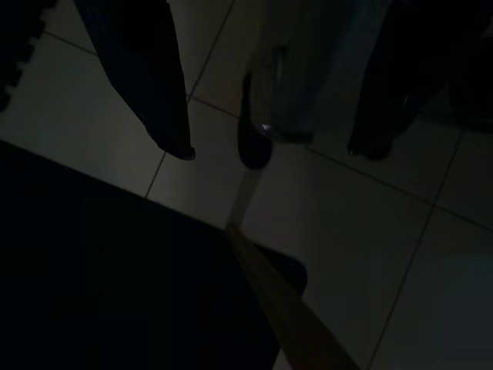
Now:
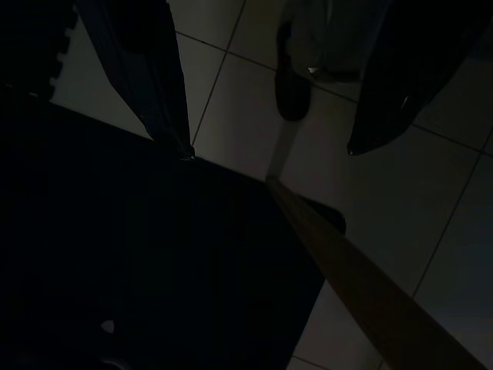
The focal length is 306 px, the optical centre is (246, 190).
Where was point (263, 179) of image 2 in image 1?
[223, 227]
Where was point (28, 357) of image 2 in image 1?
out of view
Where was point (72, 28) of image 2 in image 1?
[26, 61]
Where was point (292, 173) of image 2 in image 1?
[253, 222]
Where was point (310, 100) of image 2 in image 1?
[273, 149]
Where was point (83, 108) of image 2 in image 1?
[30, 144]
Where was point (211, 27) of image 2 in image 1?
hidden
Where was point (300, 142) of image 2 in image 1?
[261, 191]
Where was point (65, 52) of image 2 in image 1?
[14, 85]
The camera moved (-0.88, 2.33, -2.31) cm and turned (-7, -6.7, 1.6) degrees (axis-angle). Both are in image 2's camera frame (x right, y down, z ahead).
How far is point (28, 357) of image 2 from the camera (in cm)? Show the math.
Match in image 1: out of view, so can't triangulate
Depth ≈ 77.6 cm
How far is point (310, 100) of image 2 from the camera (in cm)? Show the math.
Match in image 1: (273, 149)
Lens distortion: small
Without the rotation = (273, 149) rotated by (7, 6.7, -1.6) degrees = (309, 108)
Disparity in y = 108 - 100 = 8 px, too small to triangulate
Depth ≈ 65.2 cm
